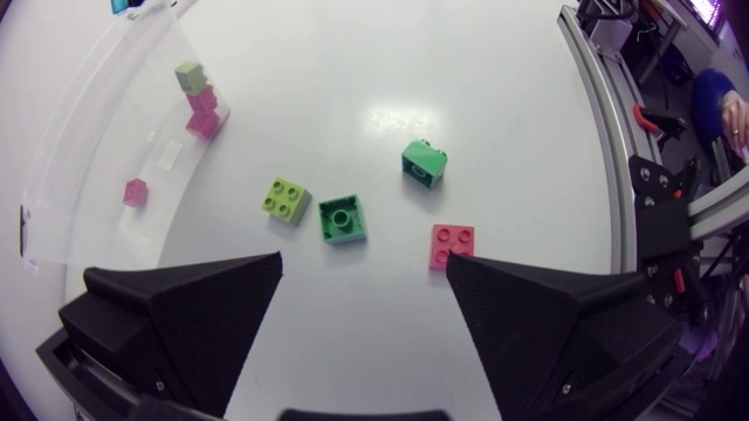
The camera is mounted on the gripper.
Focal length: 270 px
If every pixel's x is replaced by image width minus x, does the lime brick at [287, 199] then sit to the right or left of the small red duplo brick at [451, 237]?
Right.
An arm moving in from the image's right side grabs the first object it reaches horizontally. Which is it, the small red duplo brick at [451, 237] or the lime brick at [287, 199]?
The small red duplo brick.
